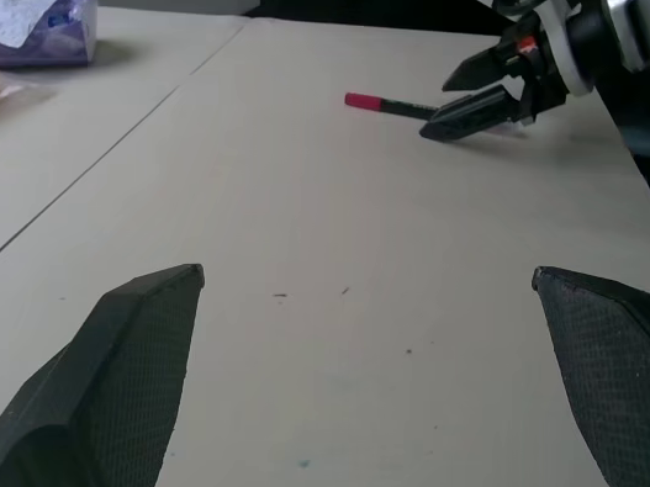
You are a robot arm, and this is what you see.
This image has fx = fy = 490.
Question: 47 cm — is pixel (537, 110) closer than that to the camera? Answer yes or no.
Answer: Yes.

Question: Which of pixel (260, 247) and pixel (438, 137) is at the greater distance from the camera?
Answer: Pixel (438, 137).

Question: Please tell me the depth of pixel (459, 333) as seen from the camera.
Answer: 22.3 cm.

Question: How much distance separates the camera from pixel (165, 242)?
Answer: 26.7 cm.

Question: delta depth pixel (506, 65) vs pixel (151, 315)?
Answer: 26.0 cm.

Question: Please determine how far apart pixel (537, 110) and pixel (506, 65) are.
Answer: 3.8 cm.

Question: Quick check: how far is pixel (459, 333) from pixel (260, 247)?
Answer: 11.2 cm.

